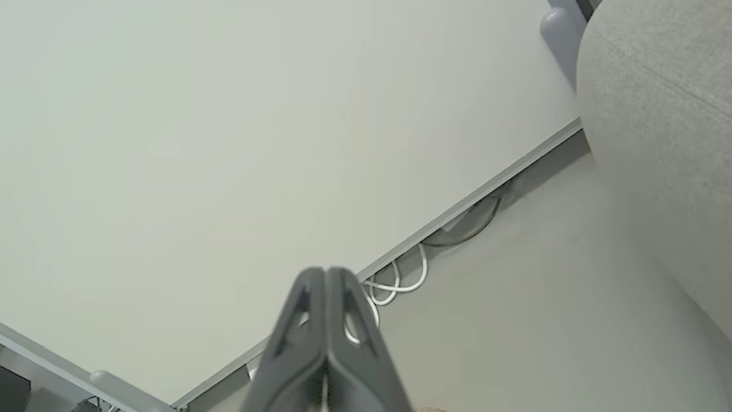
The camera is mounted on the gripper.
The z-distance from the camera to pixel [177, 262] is 76.4 centimeters.
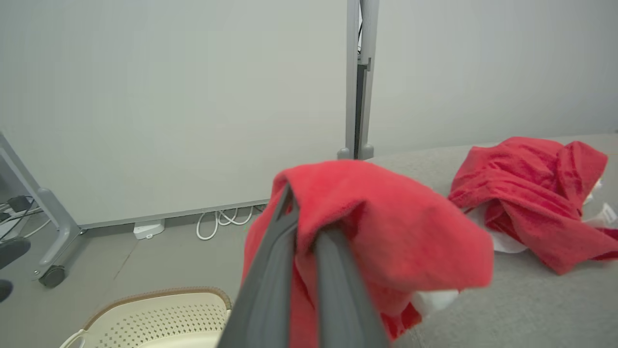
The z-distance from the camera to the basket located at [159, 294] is 47.2 centimeters.
